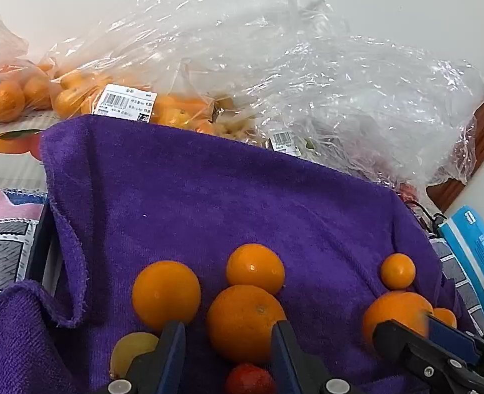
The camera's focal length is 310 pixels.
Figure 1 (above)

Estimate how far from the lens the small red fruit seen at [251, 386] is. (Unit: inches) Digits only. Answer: 4.5
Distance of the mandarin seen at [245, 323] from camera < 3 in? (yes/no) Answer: no
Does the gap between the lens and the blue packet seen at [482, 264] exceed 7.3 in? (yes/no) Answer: yes
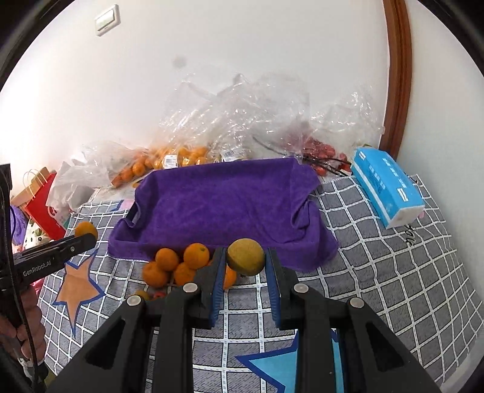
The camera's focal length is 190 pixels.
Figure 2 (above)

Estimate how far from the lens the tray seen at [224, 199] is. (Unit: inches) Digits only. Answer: 13.7
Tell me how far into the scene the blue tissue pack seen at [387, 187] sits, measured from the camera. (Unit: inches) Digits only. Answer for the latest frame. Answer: 9.3
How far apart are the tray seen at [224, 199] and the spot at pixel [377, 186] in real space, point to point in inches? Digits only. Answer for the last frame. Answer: 11.0
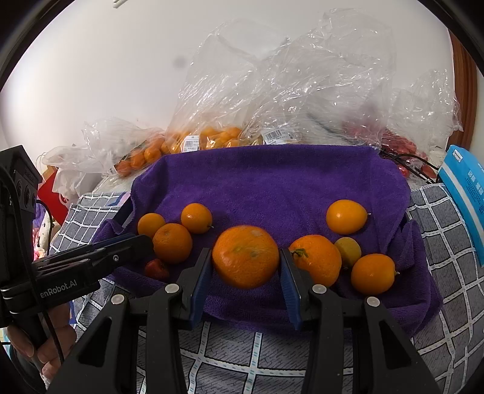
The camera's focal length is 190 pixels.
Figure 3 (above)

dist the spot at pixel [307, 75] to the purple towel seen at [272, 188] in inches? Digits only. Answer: 6.4
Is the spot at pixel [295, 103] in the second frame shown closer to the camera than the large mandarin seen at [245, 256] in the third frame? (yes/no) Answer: no
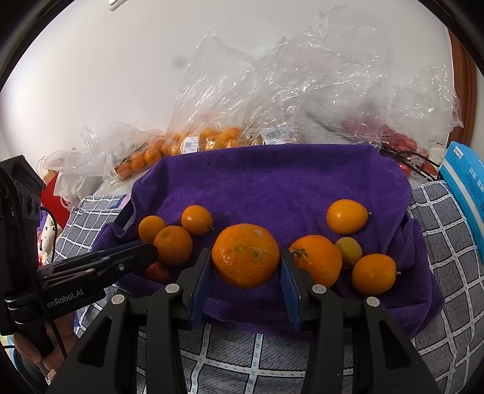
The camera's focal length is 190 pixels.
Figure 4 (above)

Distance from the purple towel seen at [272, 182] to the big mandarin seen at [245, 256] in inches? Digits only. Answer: 5.8
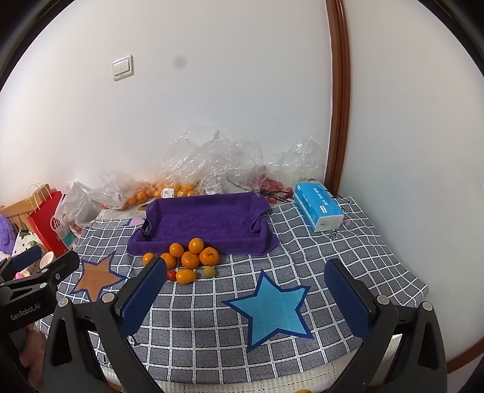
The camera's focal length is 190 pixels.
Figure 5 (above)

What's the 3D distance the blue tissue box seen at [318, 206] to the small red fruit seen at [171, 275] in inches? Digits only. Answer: 15.4
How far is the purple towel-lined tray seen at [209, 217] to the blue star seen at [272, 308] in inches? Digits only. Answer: 12.5
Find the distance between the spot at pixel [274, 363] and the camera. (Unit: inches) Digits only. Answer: 8.6
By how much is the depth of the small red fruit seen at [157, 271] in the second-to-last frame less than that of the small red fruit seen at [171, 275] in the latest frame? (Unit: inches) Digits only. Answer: 8.1
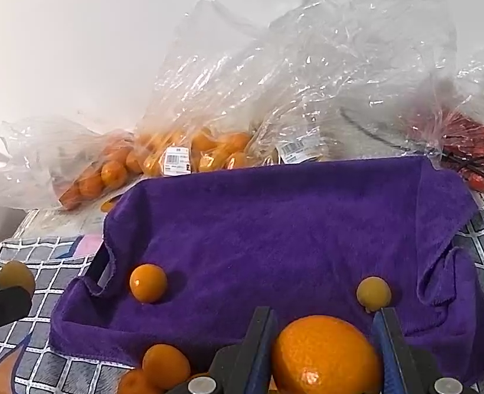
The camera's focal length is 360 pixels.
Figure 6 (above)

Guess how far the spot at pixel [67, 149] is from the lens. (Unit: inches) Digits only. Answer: 17.4
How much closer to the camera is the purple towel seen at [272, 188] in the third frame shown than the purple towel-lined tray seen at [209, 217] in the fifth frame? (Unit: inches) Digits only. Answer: 12.2
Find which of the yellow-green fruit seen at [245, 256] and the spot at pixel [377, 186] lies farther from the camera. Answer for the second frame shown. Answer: spot at pixel [377, 186]
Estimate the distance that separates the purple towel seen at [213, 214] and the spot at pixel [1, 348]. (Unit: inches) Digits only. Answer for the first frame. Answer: 6.6
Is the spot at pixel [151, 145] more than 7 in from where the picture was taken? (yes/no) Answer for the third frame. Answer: yes
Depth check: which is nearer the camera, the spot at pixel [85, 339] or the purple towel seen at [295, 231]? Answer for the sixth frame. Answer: spot at pixel [85, 339]
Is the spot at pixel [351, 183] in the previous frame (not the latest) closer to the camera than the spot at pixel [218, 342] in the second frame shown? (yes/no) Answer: no
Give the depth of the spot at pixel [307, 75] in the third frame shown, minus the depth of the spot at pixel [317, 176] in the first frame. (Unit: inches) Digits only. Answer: -3.7
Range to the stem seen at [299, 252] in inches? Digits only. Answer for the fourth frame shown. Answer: 4.7
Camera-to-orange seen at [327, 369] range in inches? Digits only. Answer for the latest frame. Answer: 3.3
